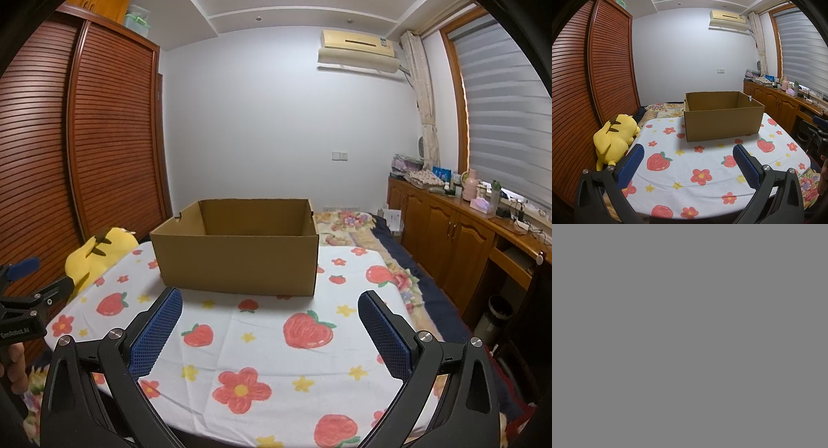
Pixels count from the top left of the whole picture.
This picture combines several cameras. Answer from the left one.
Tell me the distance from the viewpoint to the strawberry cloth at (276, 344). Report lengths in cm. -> 27.1 centimeters
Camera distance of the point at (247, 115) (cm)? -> 197.3 centimeters
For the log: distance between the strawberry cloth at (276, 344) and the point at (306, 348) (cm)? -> 4.4 centimeters
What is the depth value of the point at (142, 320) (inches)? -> 2.8 inches
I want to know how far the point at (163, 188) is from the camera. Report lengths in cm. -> 135.0 centimeters
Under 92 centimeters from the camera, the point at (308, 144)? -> Nope
